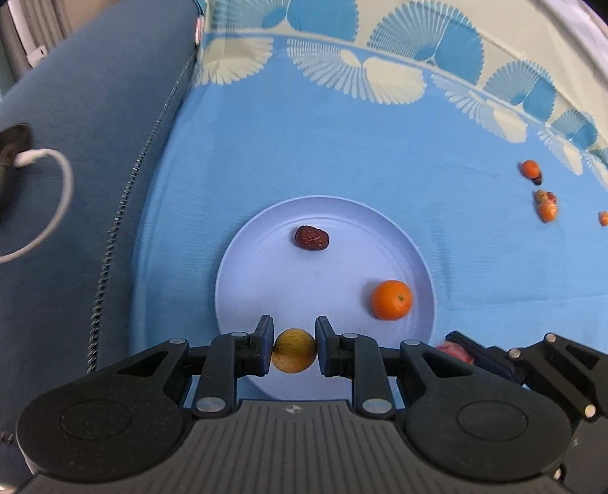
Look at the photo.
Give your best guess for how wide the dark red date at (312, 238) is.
2.3 centimetres

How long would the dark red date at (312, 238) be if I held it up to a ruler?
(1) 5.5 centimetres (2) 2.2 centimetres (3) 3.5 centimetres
3

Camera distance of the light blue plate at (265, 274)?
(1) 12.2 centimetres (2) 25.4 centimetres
2

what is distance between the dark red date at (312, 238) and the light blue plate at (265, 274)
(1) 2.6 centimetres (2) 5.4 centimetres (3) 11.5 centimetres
2

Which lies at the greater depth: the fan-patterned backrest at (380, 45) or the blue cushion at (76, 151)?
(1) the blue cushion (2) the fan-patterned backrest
2

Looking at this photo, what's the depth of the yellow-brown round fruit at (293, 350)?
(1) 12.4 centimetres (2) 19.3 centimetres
1

